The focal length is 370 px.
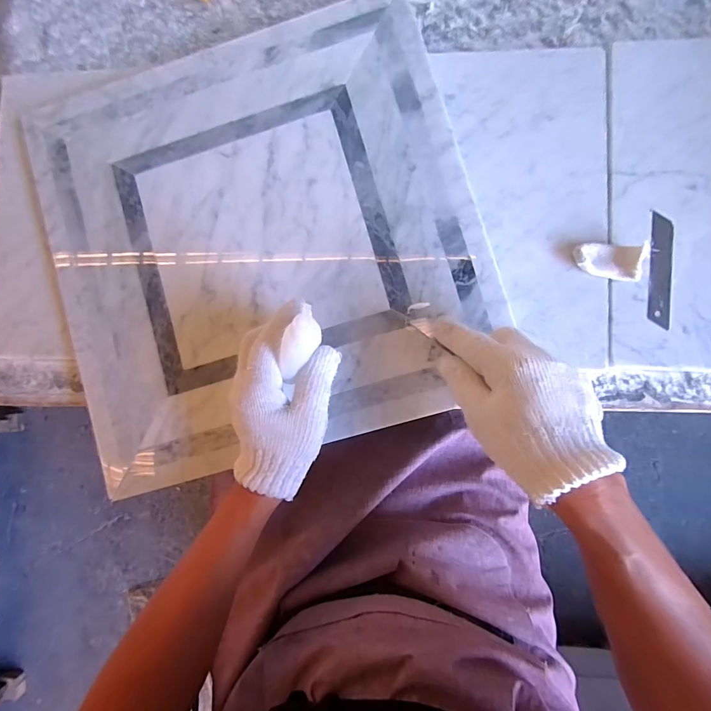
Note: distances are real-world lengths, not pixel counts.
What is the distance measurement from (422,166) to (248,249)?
0.584 feet

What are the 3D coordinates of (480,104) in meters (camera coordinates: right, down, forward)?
(0.115, -0.234, 0.375)

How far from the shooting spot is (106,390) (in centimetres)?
33.4

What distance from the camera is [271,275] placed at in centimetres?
34.2

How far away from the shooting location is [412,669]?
10.30 inches

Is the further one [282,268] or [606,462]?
[282,268]

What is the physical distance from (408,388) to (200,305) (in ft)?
0.681

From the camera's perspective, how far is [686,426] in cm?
110.1

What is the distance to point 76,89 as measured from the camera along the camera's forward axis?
0.376 meters

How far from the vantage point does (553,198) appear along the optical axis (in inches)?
14.43

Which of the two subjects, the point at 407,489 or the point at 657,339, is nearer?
the point at 657,339

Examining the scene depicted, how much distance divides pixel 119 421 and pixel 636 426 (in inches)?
50.20

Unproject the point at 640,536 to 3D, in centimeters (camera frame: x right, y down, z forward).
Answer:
(17.2, 11.2, 23.3)

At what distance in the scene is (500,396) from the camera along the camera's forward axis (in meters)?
0.258

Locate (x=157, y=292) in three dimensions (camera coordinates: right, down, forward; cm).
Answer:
(-19.3, -5.8, 34.4)

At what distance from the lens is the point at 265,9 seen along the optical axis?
0.401 metres

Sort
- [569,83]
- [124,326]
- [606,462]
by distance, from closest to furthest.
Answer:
1. [606,462]
2. [124,326]
3. [569,83]

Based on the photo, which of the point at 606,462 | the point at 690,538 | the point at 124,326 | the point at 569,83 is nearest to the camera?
the point at 606,462

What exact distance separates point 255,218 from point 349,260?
99mm

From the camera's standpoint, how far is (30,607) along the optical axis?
1060 millimetres

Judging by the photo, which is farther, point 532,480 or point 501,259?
point 501,259

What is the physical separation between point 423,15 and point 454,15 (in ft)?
0.101

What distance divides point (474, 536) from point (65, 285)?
0.483m
